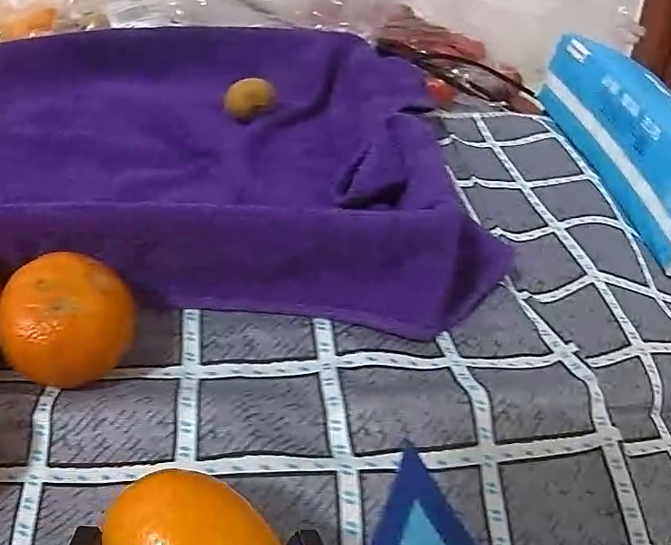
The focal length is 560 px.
I want to know how far the surface at x=381, y=108 is from the camera. (in centimeters)
Answer: 25.3
Report the depth difference of the surface at x=206, y=246 with respect to the surface at x=122, y=448. (in centimeters)
Answer: 3.0
Please report the distance between the lens and the surface at x=633, y=257. (in centimeters)
Answer: 24.0
Based on this photo, what's the distance between the surface at x=381, y=108 and the surface at x=611, y=309? (in centimeters)
Answer: 13.2
At what distance from the camera does the surface at x=256, y=407 appear? (in centimeters)
Answer: 15.2
